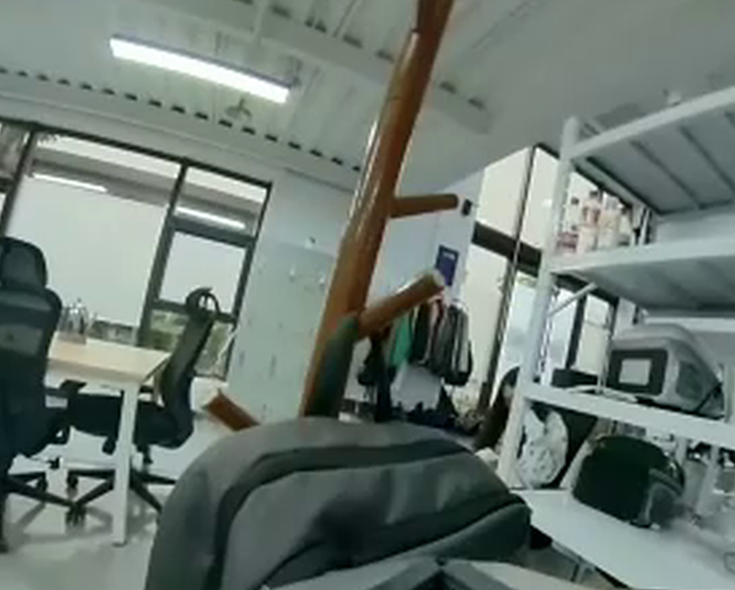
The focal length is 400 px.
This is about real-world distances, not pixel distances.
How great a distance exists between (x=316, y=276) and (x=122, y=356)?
2.09m

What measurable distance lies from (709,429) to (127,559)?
203.3 cm

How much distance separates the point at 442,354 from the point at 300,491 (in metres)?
4.06

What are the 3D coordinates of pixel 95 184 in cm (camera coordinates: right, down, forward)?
(-276.8, -118.8, 388.7)

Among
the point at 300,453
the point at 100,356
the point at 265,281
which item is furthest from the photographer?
the point at 265,281

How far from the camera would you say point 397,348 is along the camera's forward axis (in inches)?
152.88

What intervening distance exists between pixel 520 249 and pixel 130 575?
4.78 meters

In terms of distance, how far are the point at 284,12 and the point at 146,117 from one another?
218.9 cm

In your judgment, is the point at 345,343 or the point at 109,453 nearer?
the point at 345,343

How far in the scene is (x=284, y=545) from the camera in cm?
13.8

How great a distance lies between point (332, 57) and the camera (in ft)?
8.13

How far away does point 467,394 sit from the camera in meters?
4.53

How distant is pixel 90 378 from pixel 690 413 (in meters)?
2.08

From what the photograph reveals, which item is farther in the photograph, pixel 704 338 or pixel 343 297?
pixel 704 338

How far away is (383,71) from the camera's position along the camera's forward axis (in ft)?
8.50

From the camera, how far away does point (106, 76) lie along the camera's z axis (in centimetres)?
340.1

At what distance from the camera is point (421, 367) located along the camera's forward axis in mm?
4083

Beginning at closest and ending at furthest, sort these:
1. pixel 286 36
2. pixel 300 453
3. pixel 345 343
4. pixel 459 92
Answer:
pixel 300 453 < pixel 345 343 < pixel 286 36 < pixel 459 92

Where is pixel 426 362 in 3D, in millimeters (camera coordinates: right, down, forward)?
(598, 681, 4053)

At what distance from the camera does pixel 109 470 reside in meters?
1.81

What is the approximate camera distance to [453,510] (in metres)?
0.22

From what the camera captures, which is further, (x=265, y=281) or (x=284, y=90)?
(x=265, y=281)

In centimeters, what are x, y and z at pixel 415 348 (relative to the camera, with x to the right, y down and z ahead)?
(48.0, 53.4, 400.6)
